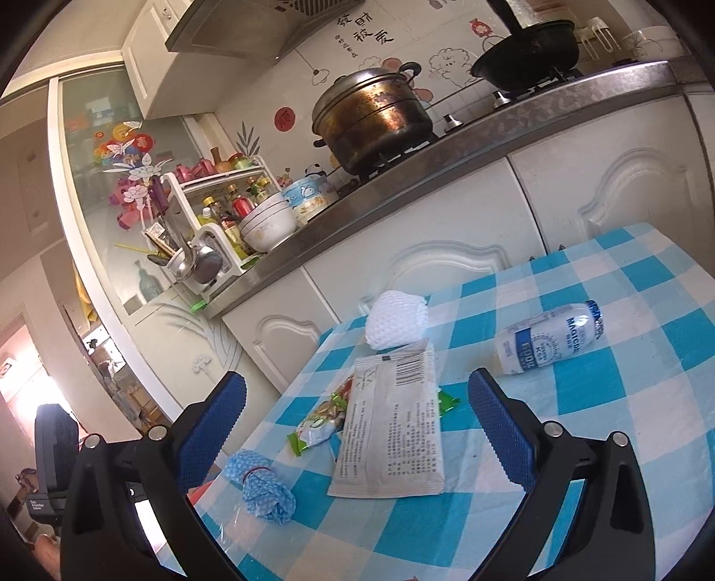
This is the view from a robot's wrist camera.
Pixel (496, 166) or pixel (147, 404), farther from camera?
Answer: pixel (147, 404)
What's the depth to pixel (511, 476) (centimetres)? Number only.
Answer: 6.4
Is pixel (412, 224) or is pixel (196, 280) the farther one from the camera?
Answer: pixel (196, 280)
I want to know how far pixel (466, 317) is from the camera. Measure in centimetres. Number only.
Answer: 33.0
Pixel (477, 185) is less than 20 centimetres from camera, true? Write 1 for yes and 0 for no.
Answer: 0
